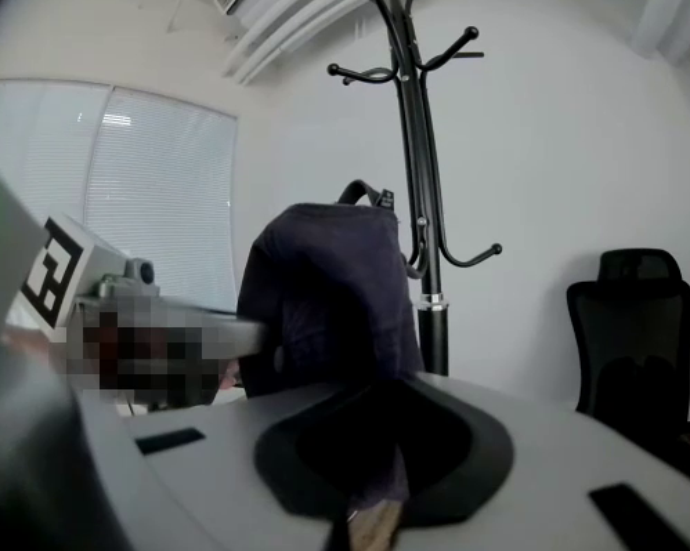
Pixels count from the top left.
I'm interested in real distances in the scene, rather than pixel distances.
point (209, 209) to point (488, 282) dist = 188 centimeters
nearer item, point (488, 282) vs point (315, 191) = point (488, 282)
spatial distance point (238, 221) to point (238, 195) = 22 centimeters
